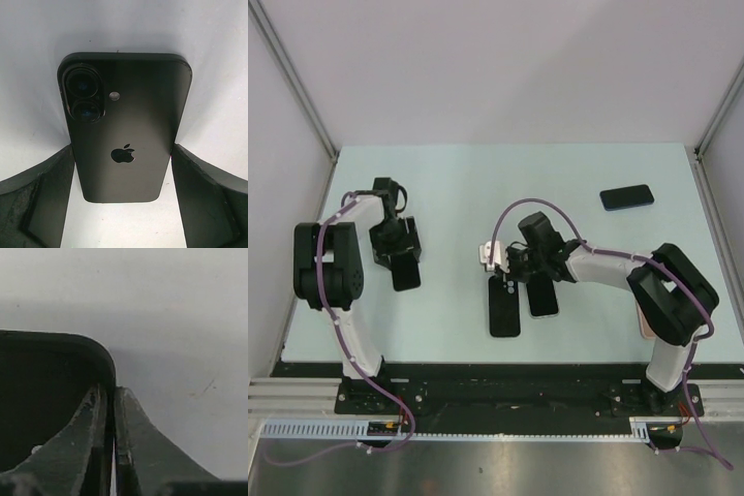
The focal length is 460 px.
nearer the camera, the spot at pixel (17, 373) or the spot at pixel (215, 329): The spot at pixel (17, 373).
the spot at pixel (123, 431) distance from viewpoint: 10.4 cm.
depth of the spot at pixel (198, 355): 21.0 cm.
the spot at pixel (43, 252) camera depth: 19.1 cm.
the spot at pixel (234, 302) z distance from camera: 21.5 cm.
